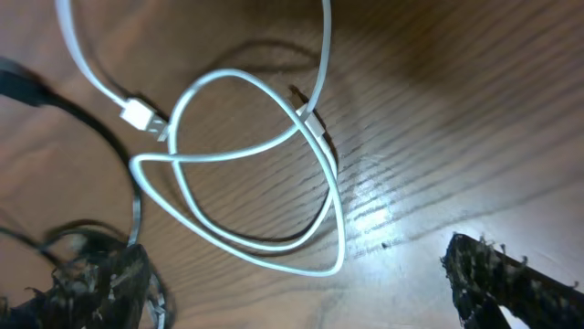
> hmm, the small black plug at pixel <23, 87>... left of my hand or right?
left
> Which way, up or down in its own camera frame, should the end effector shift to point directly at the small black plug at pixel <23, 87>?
up
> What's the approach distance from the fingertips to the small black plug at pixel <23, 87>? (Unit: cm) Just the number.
11.4
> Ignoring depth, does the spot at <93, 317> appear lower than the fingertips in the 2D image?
yes
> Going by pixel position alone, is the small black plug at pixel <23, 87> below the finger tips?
no
